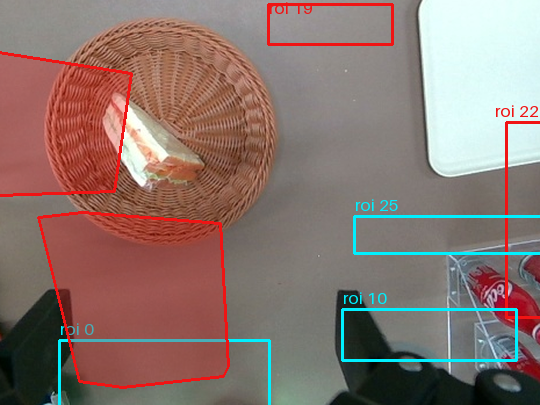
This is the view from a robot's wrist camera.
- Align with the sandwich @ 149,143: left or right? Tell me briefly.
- Left, judging by the image.
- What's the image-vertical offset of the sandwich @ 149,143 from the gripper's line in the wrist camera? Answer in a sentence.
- Move 0.5 centimetres up.
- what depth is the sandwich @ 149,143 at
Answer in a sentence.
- Its depth is about 51.8 centimetres.
